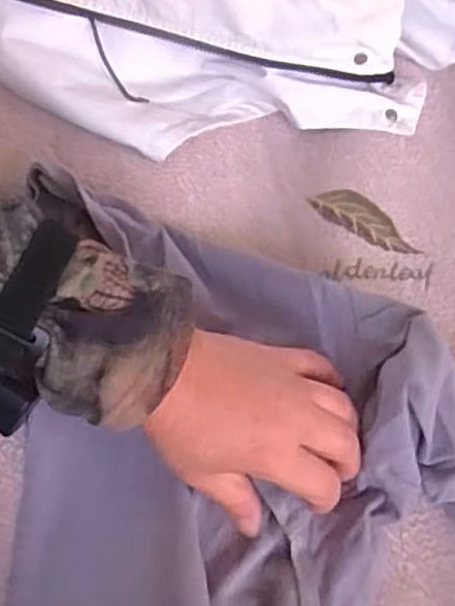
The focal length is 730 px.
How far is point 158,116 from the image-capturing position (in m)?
0.518

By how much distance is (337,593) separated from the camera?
1.266 ft

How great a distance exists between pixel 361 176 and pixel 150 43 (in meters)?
0.189

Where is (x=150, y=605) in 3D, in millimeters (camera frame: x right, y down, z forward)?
(-40, 152, 380)

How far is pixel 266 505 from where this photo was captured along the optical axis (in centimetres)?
40.7

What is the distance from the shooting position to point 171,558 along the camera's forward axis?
38.7cm

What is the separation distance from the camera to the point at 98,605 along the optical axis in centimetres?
38.6

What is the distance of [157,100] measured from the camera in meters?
0.537

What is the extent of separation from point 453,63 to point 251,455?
0.391 metres

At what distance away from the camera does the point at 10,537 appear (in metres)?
0.405

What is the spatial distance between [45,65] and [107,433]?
26.4 cm

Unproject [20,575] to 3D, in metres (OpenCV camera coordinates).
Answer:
(-0.111, 0.144, 0.397)

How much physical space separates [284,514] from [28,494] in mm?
142

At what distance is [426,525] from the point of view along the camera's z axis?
0.434 metres

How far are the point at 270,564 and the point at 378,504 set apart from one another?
67 millimetres

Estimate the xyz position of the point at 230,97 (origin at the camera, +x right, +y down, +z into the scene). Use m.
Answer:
(0.002, -0.161, 0.555)

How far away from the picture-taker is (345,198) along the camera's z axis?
1.697 feet
